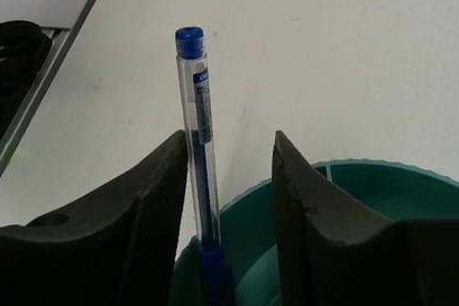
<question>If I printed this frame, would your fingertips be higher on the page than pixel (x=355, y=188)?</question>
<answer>yes</answer>
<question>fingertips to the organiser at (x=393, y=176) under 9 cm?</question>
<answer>yes</answer>
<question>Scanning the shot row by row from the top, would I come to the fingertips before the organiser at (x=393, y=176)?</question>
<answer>yes</answer>
